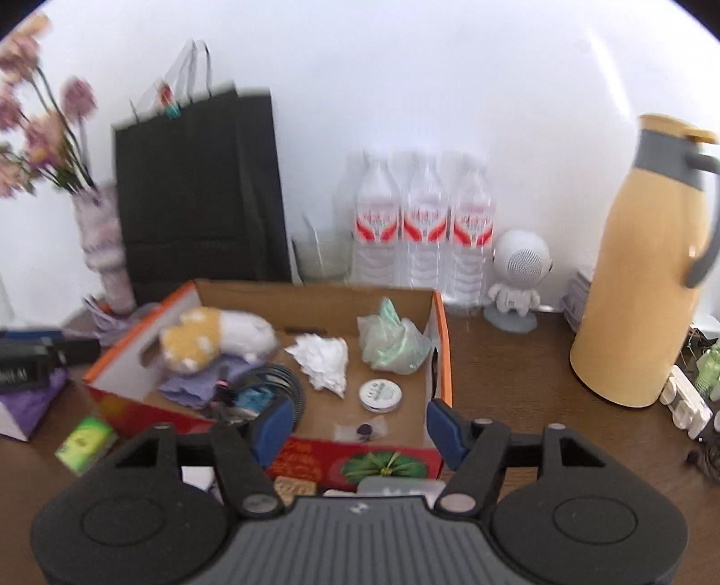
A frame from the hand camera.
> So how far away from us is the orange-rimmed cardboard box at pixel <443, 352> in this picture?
10.7 in
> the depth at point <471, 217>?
15.7 in
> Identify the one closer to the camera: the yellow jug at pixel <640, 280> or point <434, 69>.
The yellow jug at pixel <640, 280>
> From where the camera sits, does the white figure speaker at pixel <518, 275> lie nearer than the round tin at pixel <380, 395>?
No
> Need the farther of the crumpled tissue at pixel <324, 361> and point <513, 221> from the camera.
Point <513, 221>
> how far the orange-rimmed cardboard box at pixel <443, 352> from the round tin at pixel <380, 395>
3.2 in
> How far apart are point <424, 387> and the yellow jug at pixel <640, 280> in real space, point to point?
9.8 in
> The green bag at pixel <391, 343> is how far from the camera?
13.0 in
